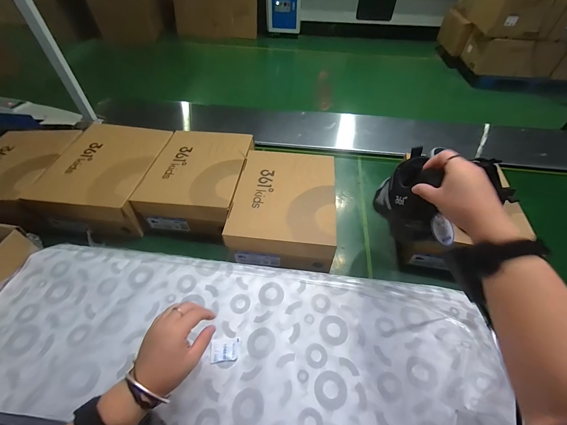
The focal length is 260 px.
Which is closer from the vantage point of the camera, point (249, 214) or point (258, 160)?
point (249, 214)

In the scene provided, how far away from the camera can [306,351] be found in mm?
422

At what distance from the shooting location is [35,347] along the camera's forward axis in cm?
40.7

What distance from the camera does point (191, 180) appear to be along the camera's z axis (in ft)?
2.07

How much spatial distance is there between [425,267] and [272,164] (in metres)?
0.44

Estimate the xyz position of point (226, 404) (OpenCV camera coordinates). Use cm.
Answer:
(-8.2, 27.5, 37.1)

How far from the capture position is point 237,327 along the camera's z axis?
17.55 inches

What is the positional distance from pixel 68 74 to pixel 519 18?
2489mm

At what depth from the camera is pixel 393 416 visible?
37.2cm

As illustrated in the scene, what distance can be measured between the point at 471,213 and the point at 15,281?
73.8 cm

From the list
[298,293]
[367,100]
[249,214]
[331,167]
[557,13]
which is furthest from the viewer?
[367,100]

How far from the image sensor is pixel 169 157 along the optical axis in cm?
67.4

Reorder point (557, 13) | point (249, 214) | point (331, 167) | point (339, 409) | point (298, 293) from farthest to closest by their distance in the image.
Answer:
point (557, 13), point (331, 167), point (249, 214), point (298, 293), point (339, 409)

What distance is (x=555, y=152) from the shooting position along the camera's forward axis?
1207 mm

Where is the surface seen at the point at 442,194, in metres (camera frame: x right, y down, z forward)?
(0.201, -0.023, 0.329)

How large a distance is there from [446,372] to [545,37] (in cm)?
235.4

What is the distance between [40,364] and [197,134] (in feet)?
1.89

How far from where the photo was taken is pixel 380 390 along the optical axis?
1.277ft

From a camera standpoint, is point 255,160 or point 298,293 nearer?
point 298,293

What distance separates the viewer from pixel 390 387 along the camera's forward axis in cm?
39.1

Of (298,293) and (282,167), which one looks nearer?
(298,293)

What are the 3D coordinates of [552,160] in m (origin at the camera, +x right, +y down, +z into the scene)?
(1.269, -0.243, 1.219)

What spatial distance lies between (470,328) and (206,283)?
0.47m
